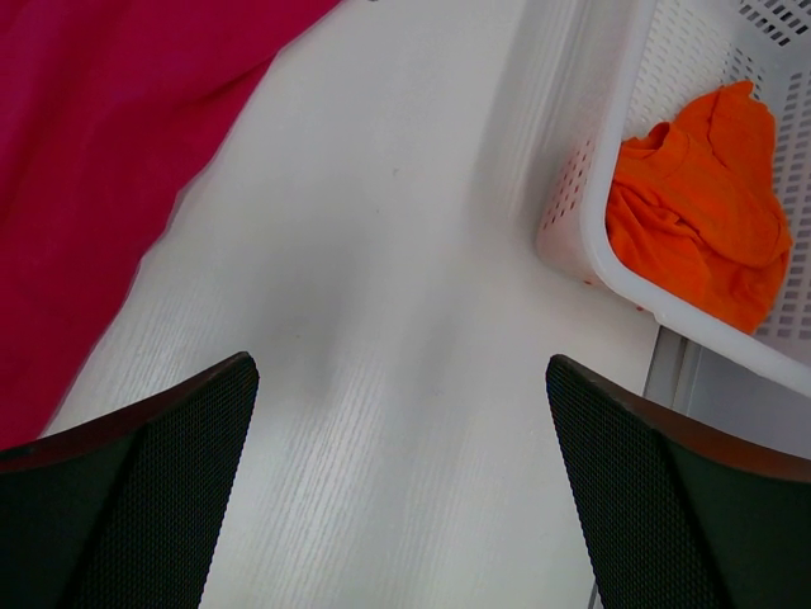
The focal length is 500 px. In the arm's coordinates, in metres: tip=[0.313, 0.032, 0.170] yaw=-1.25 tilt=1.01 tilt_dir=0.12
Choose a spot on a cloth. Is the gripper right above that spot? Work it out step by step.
Cloth: at (697, 222)
Where the gripper would land: (321, 360)
Error right in the picture: about 0.228 m
Error up in the picture: about 0.089 m
Picture right, in the arm's axes = (cos(yaw), sin(yaw)) = (cos(-1.25), sin(-1.25)) = (0.315, -0.949)
Picture up, in the arm's axes = (-sin(yaw), cos(yaw)) = (0.949, 0.315)
Move = error right * picture right + error up * picture up = 0.228 * (0.315, -0.949) + 0.089 * (0.949, 0.315) = (0.156, -0.188) m
New position = tip + move = (0.313, 0.032) + (0.156, -0.188) = (0.469, -0.156) m
Length of the move = sqrt(0.156^2 + (-0.188)^2) = 0.244 m
Lined up (within 0.02 m)? 0.244 >= 0.02, so no
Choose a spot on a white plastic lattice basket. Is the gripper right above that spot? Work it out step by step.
White plastic lattice basket: at (621, 100)
Where the gripper would land: (321, 360)
Error right in the picture: about 0.132 m
Error up in the picture: about 0.132 m
Picture right, in the arm's axes = (cos(yaw), sin(yaw)) = (cos(-1.25), sin(-1.25)) = (0.315, -0.949)
Picture up, in the arm's axes = (-sin(yaw), cos(yaw)) = (0.949, 0.315)
Move = error right * picture right + error up * picture up = 0.132 * (0.315, -0.949) + 0.132 * (0.949, 0.315) = (0.167, -0.084) m
New position = tip + move = (0.313, 0.032) + (0.167, -0.084) = (0.480, -0.052) m
Length of the move = sqrt(0.167^2 + (-0.084)^2) = 0.187 m
Lined up (within 0.02 m)? 0.187 >= 0.02, so no
